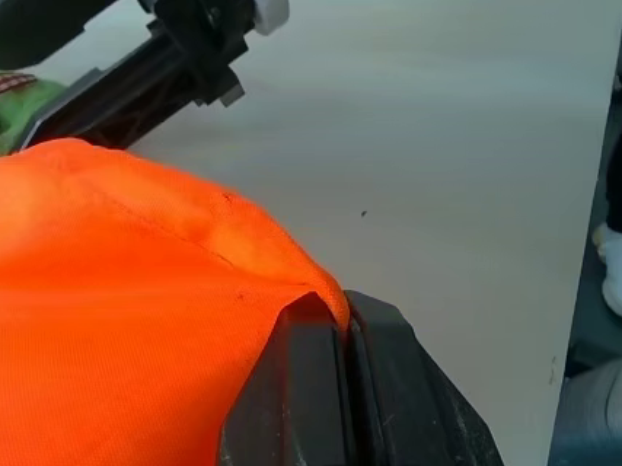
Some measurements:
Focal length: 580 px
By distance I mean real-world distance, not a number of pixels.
How far would I have to move to get from the point at (545, 216) to the point at (24, 66) in a straight line? No need to be exact. Reply in plain English.
Estimated: 19 centimetres.
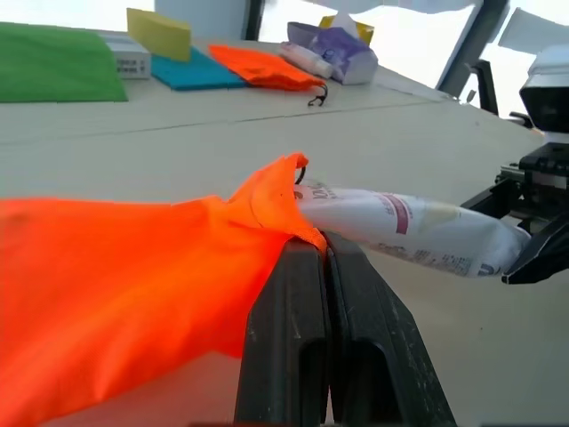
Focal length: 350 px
How far would I have to move to get from the point at (63, 411) to the point at (409, 334) in a straight line? No need to be exact. Reply in plain English.
Estimated: 12 centimetres.
